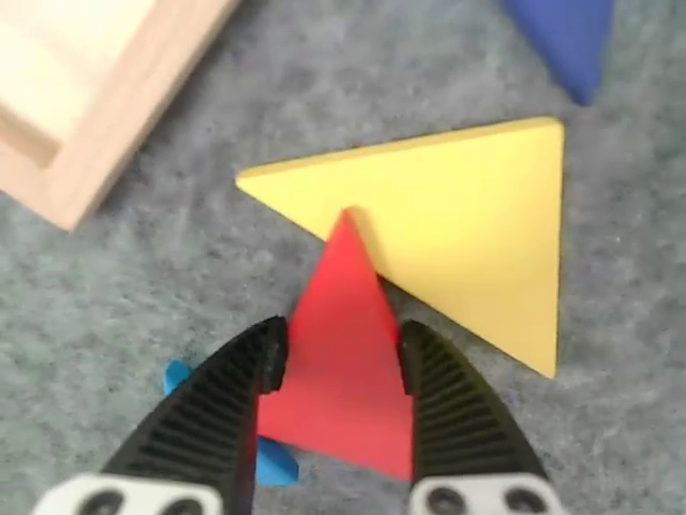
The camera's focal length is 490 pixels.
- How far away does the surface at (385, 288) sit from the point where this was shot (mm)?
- 127 mm from the camera.
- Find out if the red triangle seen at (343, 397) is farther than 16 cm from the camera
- nope
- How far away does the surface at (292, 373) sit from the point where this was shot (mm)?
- The depth is 123 mm.
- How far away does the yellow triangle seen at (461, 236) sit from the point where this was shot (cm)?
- Around 12 cm.
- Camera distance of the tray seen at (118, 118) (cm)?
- Maybe 10 cm.
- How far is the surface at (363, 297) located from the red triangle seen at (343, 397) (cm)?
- ~3 cm
